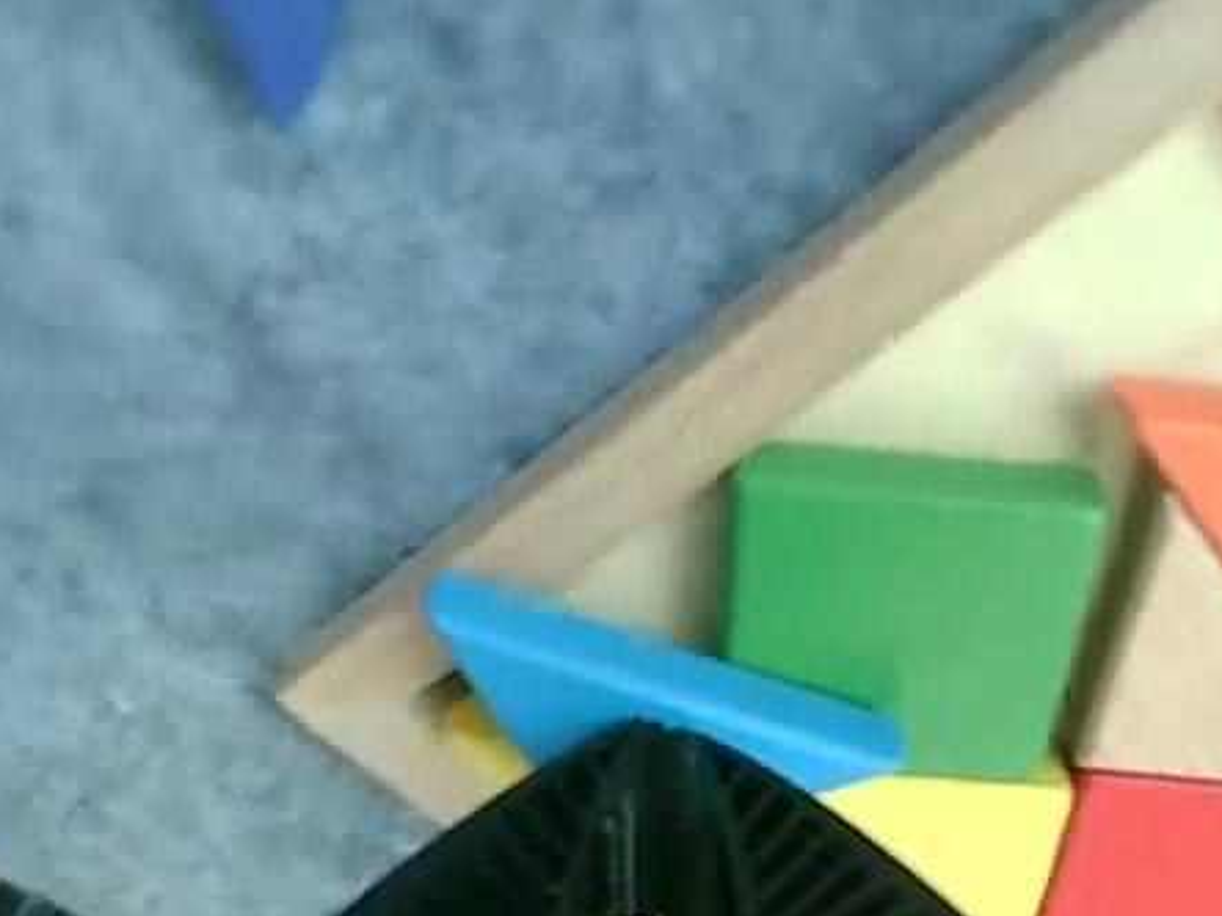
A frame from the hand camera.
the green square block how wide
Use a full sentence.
The real width of the green square block is roughly 3.4 cm.

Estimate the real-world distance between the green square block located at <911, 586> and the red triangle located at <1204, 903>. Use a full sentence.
Measured in 3D, the distance from the green square block located at <911, 586> to the red triangle located at <1204, 903> is 5.7 cm.

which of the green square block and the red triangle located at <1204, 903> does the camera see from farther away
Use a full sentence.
Between the green square block and the red triangle located at <1204, 903>, the greater distance from the camera belongs to the red triangle.

